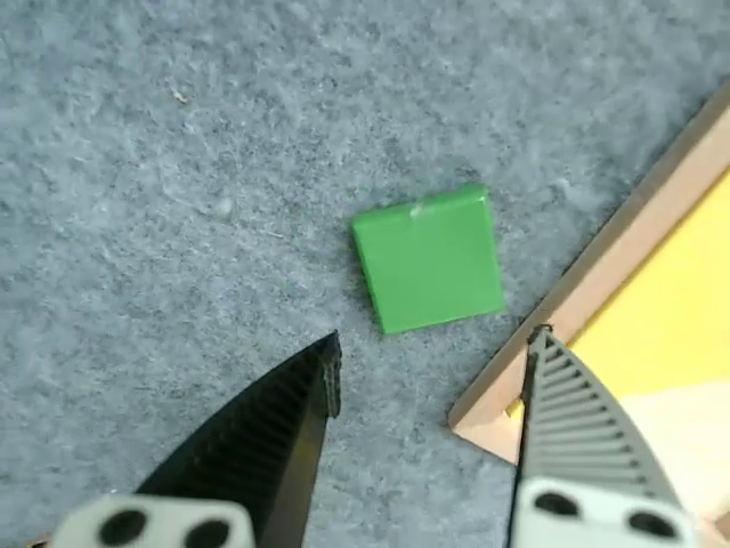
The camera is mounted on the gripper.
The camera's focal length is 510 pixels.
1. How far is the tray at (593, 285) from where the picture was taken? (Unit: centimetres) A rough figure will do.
14 centimetres from the camera.
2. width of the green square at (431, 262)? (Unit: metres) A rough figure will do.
0.04 metres
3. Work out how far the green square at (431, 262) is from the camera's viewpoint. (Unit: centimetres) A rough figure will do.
The depth is 14 centimetres.
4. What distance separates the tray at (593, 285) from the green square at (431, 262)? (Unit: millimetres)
I get 45 millimetres.
